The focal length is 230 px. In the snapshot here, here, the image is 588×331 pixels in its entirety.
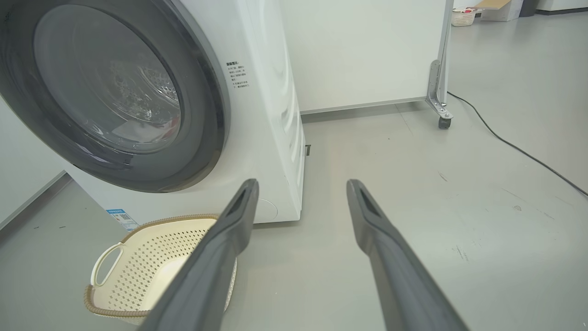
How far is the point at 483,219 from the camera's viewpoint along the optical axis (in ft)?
1.609

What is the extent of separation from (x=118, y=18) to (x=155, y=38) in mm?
62

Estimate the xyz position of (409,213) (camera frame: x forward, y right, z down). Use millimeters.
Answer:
(572, 291, 75)

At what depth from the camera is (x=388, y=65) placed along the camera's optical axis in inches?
33.27

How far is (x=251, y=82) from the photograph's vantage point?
1.247 feet

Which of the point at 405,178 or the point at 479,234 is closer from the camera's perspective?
the point at 479,234

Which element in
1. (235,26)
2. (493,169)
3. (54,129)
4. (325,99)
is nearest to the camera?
(235,26)

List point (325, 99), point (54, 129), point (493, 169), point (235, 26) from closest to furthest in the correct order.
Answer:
point (235, 26) → point (54, 129) → point (493, 169) → point (325, 99)

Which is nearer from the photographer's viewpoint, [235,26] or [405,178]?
[235,26]

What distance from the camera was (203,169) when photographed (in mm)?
445

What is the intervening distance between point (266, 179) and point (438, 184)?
0.466 meters

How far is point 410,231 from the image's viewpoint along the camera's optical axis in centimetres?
53.2

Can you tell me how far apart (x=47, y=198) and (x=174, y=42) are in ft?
3.873

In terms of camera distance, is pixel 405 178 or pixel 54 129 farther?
pixel 405 178

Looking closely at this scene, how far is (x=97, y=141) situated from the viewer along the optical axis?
477 mm

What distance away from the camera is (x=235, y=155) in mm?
481

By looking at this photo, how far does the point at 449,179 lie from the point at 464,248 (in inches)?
8.62

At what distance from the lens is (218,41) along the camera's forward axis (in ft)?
1.137

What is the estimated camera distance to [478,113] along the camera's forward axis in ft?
2.562

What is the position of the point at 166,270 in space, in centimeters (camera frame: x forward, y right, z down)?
(54.4, -31.3, 21.0)

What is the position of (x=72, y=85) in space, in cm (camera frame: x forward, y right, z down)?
(41.4, -42.7, -18.9)

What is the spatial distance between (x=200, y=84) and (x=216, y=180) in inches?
9.31

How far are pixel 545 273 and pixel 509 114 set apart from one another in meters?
0.591
